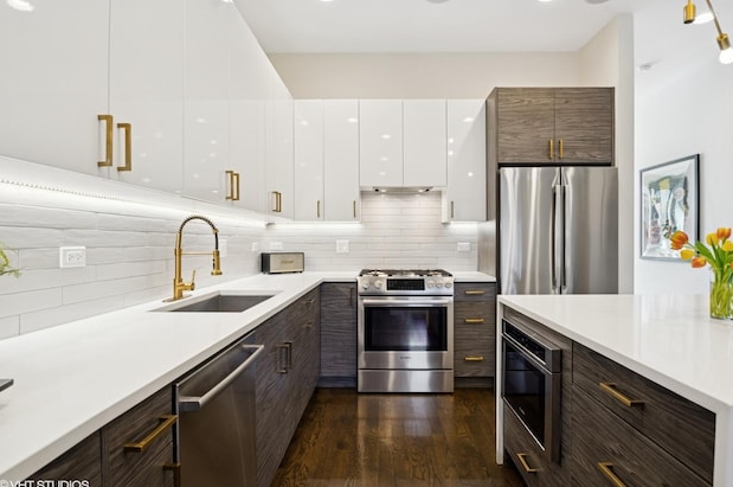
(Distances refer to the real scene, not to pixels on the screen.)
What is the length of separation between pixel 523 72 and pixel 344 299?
2.64 m

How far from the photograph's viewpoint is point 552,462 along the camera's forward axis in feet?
4.86

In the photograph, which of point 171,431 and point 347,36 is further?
point 347,36

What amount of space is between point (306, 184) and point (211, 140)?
5.20 feet

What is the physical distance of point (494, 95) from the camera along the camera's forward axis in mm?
3233

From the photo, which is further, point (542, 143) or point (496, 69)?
point (496, 69)

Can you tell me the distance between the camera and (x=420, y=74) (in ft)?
12.2

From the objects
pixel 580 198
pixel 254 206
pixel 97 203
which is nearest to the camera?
pixel 97 203

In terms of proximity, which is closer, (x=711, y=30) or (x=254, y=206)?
(x=254, y=206)

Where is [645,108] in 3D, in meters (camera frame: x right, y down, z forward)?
(3.32, -1.60, 4.73)

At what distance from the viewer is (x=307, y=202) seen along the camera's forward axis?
3.45 m

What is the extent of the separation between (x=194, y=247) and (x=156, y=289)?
462 millimetres

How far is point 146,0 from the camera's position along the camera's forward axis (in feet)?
4.47

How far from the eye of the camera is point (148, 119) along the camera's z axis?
1.36 meters

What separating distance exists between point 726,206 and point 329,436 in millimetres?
3874

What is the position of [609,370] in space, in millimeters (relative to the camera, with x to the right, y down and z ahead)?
(691, 360, 1135)

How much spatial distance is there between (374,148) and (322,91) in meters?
0.79

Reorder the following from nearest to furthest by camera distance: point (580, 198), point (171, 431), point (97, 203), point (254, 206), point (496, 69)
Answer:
point (171, 431)
point (97, 203)
point (254, 206)
point (580, 198)
point (496, 69)

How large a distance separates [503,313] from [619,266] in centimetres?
161

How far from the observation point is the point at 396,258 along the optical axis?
378cm

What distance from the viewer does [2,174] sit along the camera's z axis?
111 cm

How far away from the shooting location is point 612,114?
310 centimetres

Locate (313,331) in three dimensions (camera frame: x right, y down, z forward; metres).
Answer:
(-0.38, 0.63, 2.88)
